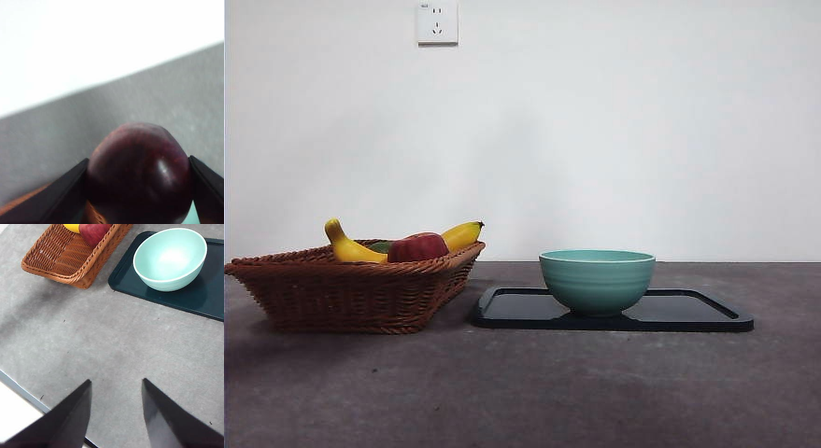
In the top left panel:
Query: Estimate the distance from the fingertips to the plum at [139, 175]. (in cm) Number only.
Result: 3.8
